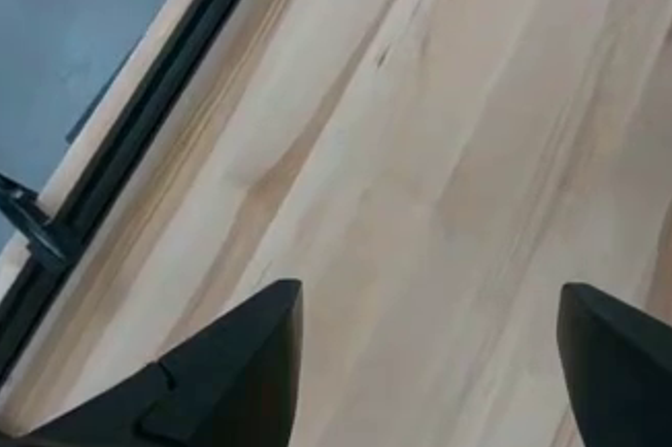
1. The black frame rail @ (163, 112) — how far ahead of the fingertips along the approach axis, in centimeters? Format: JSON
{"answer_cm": 33.8}
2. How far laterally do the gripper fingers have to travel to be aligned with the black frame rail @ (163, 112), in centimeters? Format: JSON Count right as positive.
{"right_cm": -15.6}
